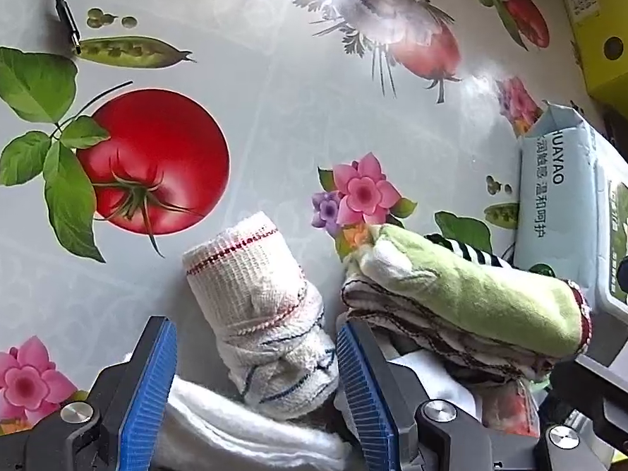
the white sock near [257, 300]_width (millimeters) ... 43
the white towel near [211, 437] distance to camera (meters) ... 0.15
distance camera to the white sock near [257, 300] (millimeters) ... 149
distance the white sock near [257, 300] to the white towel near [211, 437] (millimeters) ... 55
